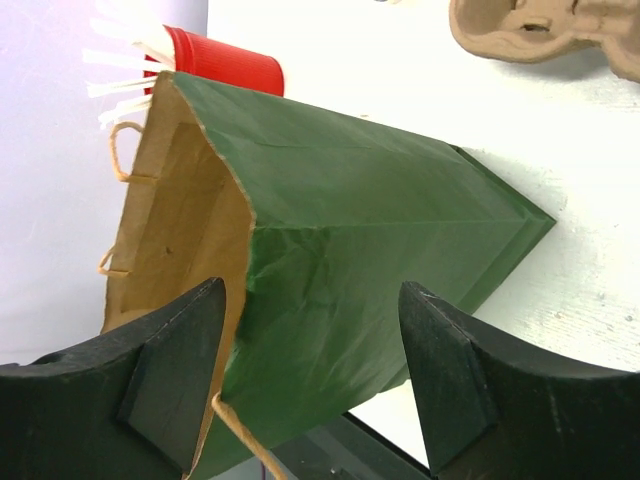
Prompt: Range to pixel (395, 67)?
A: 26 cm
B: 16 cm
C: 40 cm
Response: C

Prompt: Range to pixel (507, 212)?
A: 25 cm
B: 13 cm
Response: A

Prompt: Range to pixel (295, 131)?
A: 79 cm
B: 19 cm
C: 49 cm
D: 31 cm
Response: B

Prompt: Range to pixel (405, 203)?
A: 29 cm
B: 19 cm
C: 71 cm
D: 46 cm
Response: B

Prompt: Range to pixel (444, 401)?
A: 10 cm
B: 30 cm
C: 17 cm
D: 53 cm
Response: A

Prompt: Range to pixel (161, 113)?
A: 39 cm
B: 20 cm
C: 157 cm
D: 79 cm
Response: B

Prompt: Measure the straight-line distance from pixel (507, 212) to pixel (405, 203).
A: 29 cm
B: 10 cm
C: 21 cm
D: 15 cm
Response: B

